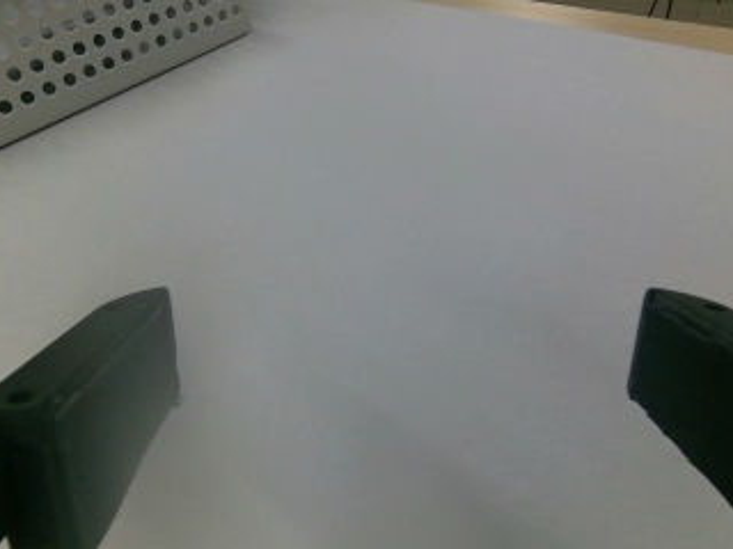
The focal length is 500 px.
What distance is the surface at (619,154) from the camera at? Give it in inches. 10.1 inches
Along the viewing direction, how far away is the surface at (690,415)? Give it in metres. 0.079 metres
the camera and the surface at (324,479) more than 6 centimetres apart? yes
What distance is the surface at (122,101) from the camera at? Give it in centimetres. 35.3 centimetres
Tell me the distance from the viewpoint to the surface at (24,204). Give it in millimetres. 272 millimetres
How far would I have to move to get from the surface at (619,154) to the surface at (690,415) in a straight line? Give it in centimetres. 21.3 centimetres
